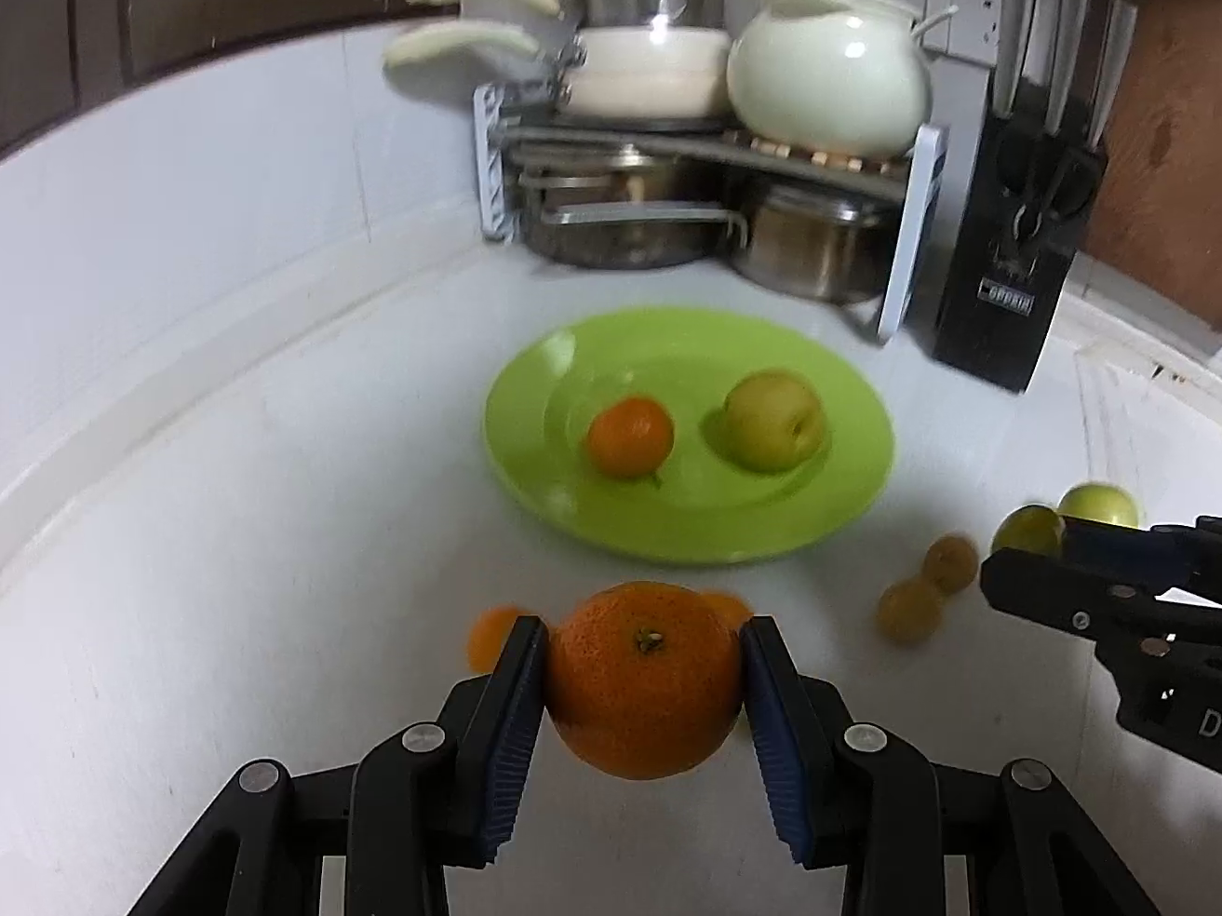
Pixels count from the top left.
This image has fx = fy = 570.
For this image, determine the depth of the green plate. Tell me briefly.
331 mm.
When you look at this picture and think about how far things are from the camera, which would you say is nearer, the orange or the table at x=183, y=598? Answer in a sentence.
The closer one is the orange.
i wonder if the orange is wider than 80 mm
no
